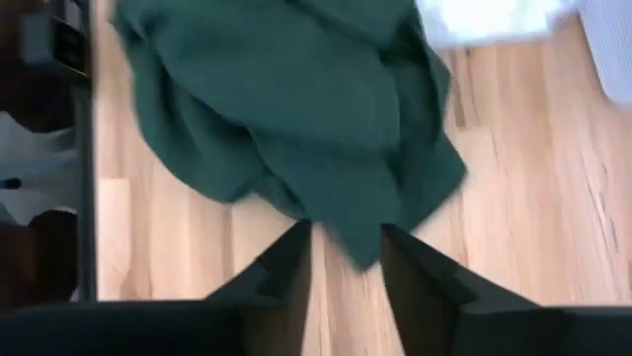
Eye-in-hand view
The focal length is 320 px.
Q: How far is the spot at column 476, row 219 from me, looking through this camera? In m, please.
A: About 0.299 meters
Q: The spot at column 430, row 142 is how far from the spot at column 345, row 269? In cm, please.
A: About 14.0 centimeters
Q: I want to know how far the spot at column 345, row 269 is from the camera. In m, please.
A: About 0.304 meters
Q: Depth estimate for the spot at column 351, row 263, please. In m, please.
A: About 0.304 meters
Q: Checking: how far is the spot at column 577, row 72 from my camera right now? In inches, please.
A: About 11.9 inches
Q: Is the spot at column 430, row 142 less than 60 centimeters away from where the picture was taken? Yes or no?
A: Yes
